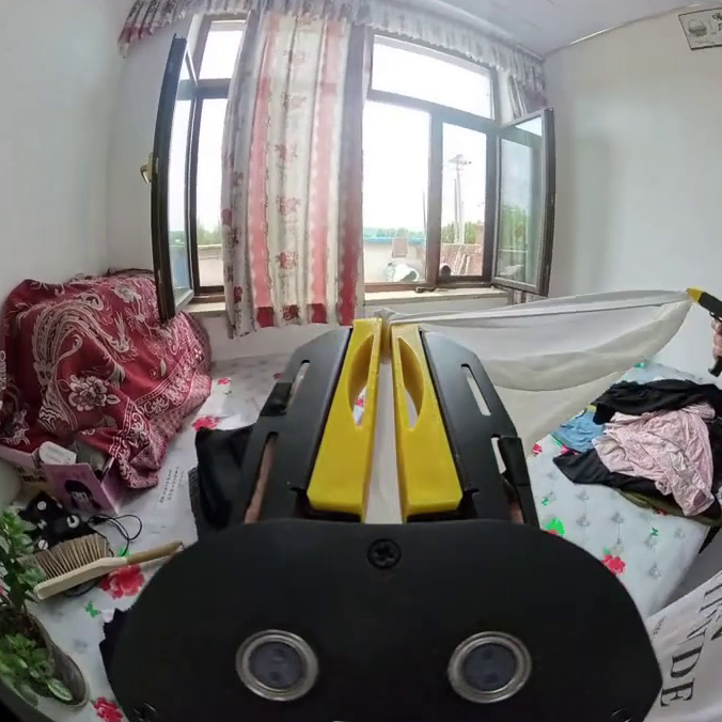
[request] Which object has the greater depth, the surface at [260, 91] or the surface at [174, 112]? Reply in plain English.
[reply] For the surface at [260, 91] versus the surface at [174, 112], the deeper object is the surface at [260, 91].
[request] Which object has the greater depth, the surface at [539, 455] or the surface at [437, 95]? Reply in plain English.
[reply] For the surface at [539, 455] versus the surface at [437, 95], the deeper object is the surface at [437, 95].
[request] Which object has the greater depth, the surface at [280, 179] or the surface at [559, 209]? Reply in plain English.
[reply] For the surface at [280, 179] versus the surface at [559, 209], the deeper object is the surface at [559, 209].
[request] How far is the surface at [309, 67] from where the picture was taken in m? Reply in plain English.
[reply] The surface at [309, 67] has a depth from the camera of 1.32 meters.
